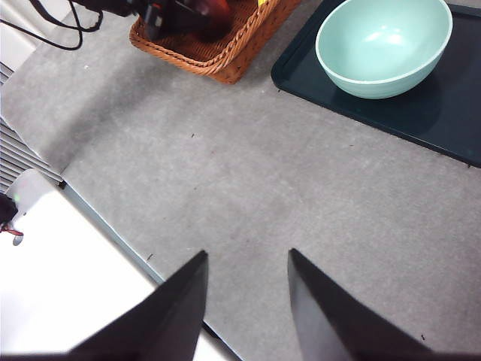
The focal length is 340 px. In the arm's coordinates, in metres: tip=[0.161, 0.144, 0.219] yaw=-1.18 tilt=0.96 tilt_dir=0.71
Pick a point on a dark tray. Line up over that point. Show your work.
Dark tray: pixel (434, 116)
Going straight down, the gripper lands at: (341, 326)
Gap right in the picture ≈ 0.112 m
Gap up in the picture ≈ 0.180 m
Picture right, in the arm's axes = (cos(yaw), sin(yaw)) = (cos(-1.18), sin(-1.18)) = (0.381, -0.925)
Picture up, in the arm's axes = (-sin(yaw), cos(yaw)) = (0.925, 0.381)
Move = gap right · picture right + gap up · picture up = 0.112 · (0.381, -0.925) + 0.180 · (0.925, 0.381) = (0.209, -0.035) m
Target = tip + move = (0.161, 0.144) + (0.209, -0.035) = (0.370, 0.109) m
Distance to move = √(0.209² + (-0.035)²) = 0.212 m
Lined up to begin with (within 0.02 m)? 0.212 ≥ 0.02, so no
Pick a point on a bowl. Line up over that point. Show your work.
Bowl: pixel (378, 47)
Going straight down, the gripper lands at: (341, 326)
Gap right in the picture ≈ 0.080 m
Gap up in the picture ≈ 0.280 m
Picture right, in the arm's axes = (cos(yaw), sin(yaw)) = (cos(-1.18), sin(-1.18)) = (0.381, -0.925)
Picture up, in the arm's axes = (-sin(yaw), cos(yaw)) = (0.925, 0.381)
Move = gap right · picture right + gap up · picture up = 0.080 · (0.381, -0.925) + 0.280 · (0.925, 0.381) = (0.289, 0.033) m
Target = tip + move = (0.161, 0.144) + (0.289, 0.033) = (0.450, 0.177) m
Distance to move = √(0.289² + 0.033²) = 0.291 m
Lined up to begin with (within 0.02 m)? 0.291 ≥ 0.02, so no
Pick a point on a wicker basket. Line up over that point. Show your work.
Wicker basket: pixel (224, 59)
Going straight down, the gripper lands at: (341, 326)
Gap right in the picture ≈ -0.081 m
Gap up in the picture ≈ 0.270 m
Picture right, in the arm's axes = (cos(yaw), sin(yaw)) = (cos(-1.18), sin(-1.18)) = (0.381, -0.925)
Picture up, in the arm's axes = (-sin(yaw), cos(yaw)) = (0.925, 0.381)
Move = gap right · picture right + gap up · picture up = -0.081 · (0.381, -0.925) + 0.270 · (0.925, 0.381) = (0.219, 0.178) m
Target = tip + move = (0.161, 0.144) + (0.219, 0.178) = (0.380, 0.322) m
Distance to move = √(0.219² + 0.178²) = 0.282 m
Lined up to begin with (within 0.02 m)? 0.282 ≥ 0.02, so no
